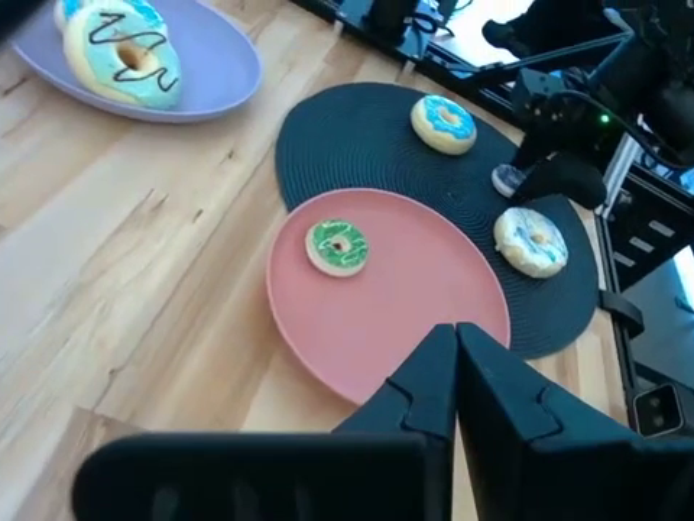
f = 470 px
The small blue sprinkled donut seen at 443,120 is roughly 8.1 cm across.
Out of the small blue sprinkled donut seen at 443,120 and the pink plate, the one further from the camera is the small blue sprinkled donut.
The green donut seen at 336,240 appears at a camera distance of 36.8 cm.
A grasp on the green donut seen at 336,240 requires a jaw opening of about 4.9 cm.
